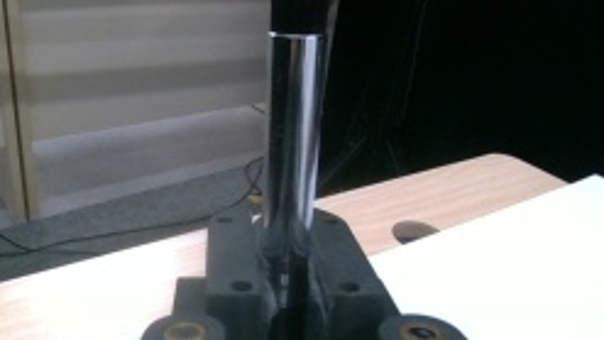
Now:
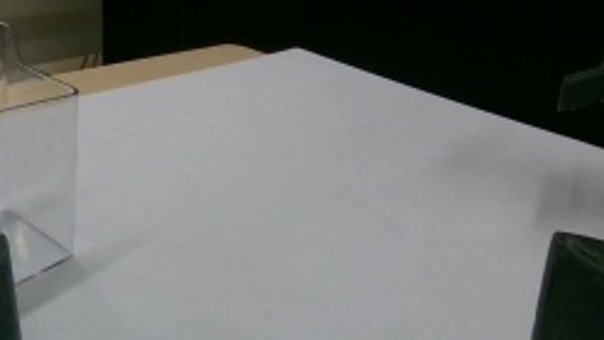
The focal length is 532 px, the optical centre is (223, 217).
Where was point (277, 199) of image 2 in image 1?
out of view
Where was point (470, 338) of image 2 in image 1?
out of view
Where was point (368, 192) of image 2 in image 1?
out of view
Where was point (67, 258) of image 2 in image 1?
out of view
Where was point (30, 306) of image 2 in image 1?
out of view
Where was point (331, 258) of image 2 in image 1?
out of view
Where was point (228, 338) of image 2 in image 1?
out of view
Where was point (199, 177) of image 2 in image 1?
out of view
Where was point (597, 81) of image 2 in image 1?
out of view
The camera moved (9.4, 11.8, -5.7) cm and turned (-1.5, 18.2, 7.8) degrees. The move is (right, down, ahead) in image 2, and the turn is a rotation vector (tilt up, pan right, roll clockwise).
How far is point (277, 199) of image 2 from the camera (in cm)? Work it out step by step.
Same point in image 1: out of view, so can't triangulate
Estimated depth ≈ 35.0 cm
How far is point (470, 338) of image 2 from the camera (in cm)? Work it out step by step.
Same point in image 1: out of view, so can't triangulate
Estimated depth ≈ 26.3 cm
